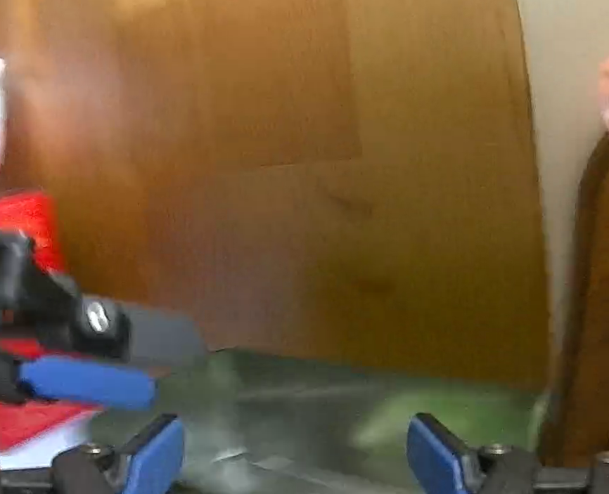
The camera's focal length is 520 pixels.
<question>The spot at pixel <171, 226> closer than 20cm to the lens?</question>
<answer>no</answer>
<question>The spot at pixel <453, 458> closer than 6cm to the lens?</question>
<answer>no</answer>
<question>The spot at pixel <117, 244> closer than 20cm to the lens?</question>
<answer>no</answer>
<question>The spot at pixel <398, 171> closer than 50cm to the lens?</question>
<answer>yes</answer>
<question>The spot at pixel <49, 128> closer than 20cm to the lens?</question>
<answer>no</answer>
